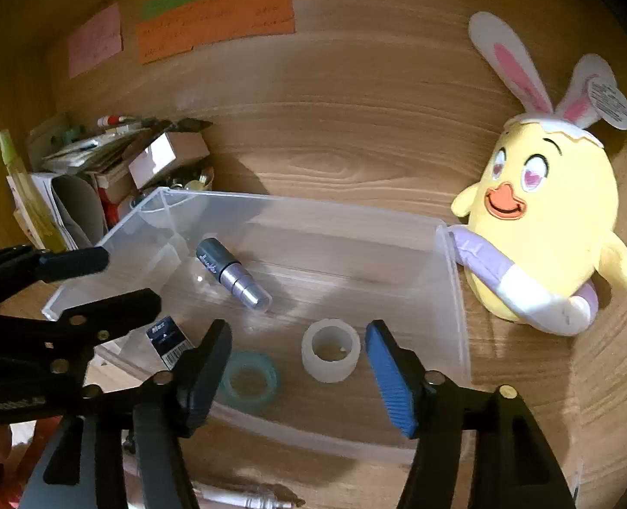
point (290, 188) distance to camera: 12.5 in.
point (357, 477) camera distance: 4.7 in.
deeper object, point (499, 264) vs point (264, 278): Point (264, 278).
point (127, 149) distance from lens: 8.5 in.
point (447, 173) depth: 10.3 in.
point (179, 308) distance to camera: 8.5 in.
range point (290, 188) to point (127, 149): 7.8 in.
